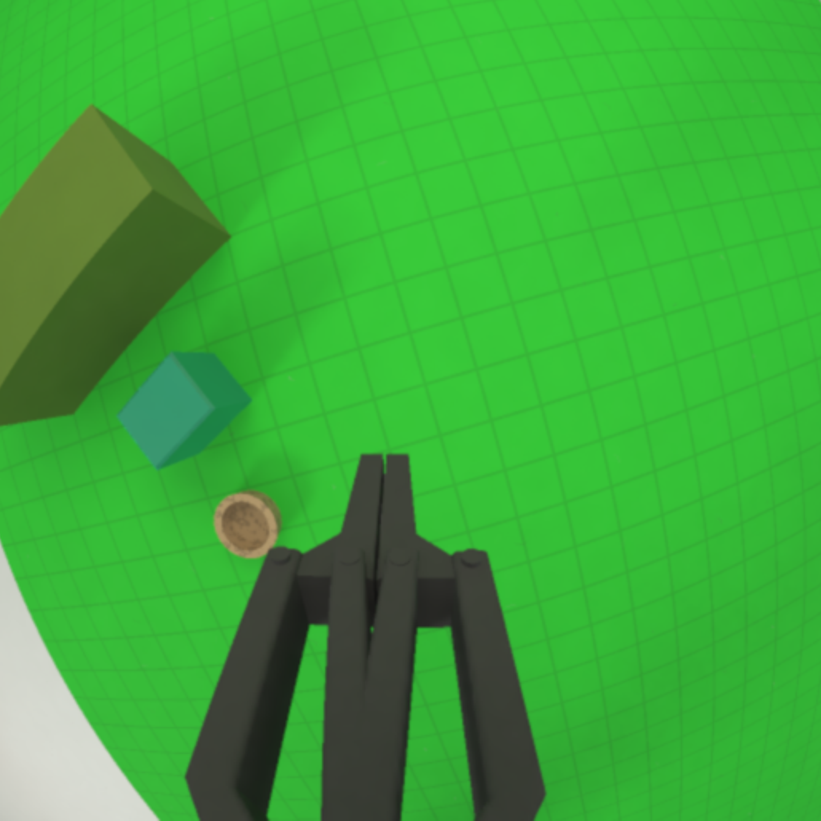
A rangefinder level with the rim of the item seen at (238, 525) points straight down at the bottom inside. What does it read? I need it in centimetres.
1
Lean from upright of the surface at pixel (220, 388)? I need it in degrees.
0
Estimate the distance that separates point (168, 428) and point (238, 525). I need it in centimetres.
7
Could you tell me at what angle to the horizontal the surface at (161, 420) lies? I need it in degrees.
0
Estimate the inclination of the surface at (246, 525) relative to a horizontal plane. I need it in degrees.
1
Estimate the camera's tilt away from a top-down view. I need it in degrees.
6
